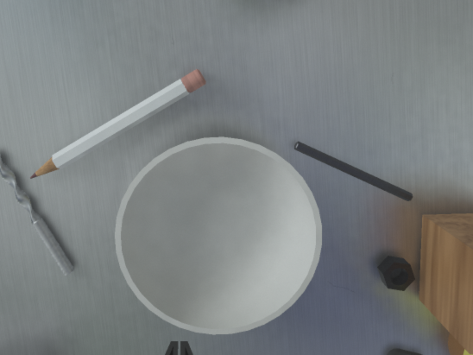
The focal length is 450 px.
Q1. My fingers vs the cube at (462,276): how far apart, left to right, in cm?
A1. 13.6 right

Q2. Please find the distance between the drill bit at (34,218) and the gripper's fingertips. Use cm. Number only.
A2. 13.6

Q3. Across and up/down, how far is the pencil at (122,123) from where the TCP is pointing, in cm?
A3. 3.2 left and 6.2 up

Q4. How far sideways must you move the gripper to be aligned with the bowl at (218,235), in cm?
A4. 2.1 right

Q5. Suppose you drive the end effector forward by 18 centimeters. Would you still come up short of the pencil at (122,123)?
A5. no

Q6. Relative to the gripper, where exactly is the driver bit at (353,171): left/right, above/below, ahead/behind, in cm?
A6. 9.5 right, 3.4 up and 10.4 forward

Q7. How far does the TCP still need to travel forward to reach the level of the bowl at (218,235), in cm? Number only.
A7. 10.6

